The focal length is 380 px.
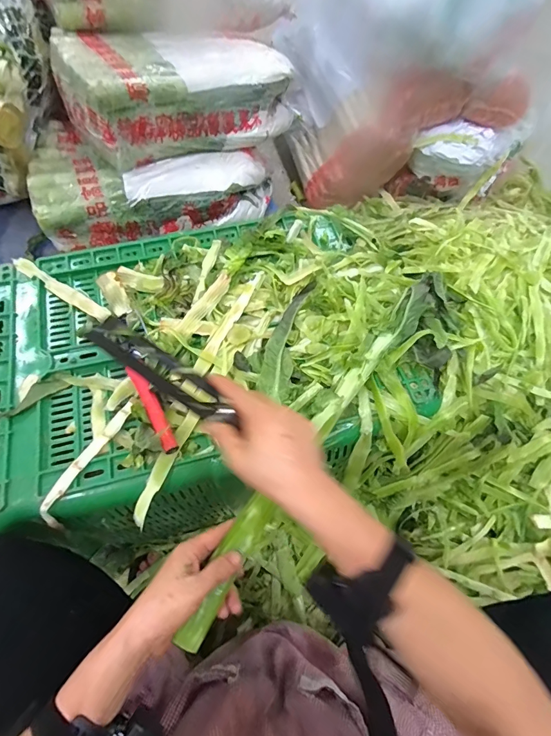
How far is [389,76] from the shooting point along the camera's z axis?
0.85 m

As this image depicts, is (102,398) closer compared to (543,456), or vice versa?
(102,398)

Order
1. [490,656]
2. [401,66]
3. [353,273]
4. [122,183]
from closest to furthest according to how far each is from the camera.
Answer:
[490,656] → [353,273] → [122,183] → [401,66]

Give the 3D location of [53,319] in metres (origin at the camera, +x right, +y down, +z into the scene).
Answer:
(-0.317, -0.068, 0.545)

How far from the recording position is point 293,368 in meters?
0.49

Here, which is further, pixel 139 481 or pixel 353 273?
pixel 353 273

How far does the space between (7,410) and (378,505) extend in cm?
55.1

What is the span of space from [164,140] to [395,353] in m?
0.61

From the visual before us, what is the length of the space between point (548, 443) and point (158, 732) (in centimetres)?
63.5

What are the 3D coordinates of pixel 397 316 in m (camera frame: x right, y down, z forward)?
(0.158, -0.066, 0.496)

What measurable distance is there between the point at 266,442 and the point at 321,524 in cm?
8.1

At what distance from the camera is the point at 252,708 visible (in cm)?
35.7

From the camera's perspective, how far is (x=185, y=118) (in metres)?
0.73

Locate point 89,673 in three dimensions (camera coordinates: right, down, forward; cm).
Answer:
(-15.3, 25.1, 31.6)

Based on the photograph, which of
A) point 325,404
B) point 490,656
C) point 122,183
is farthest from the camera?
point 122,183

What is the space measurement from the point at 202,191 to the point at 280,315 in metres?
0.40

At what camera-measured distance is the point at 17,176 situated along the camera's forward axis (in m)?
0.77

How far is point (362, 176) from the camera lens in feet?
3.44

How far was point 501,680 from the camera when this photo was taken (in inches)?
10.05

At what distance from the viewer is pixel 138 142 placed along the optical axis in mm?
713

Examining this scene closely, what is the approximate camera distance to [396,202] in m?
1.10

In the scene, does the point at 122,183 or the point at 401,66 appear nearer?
the point at 122,183

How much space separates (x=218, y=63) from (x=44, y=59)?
12.91 inches
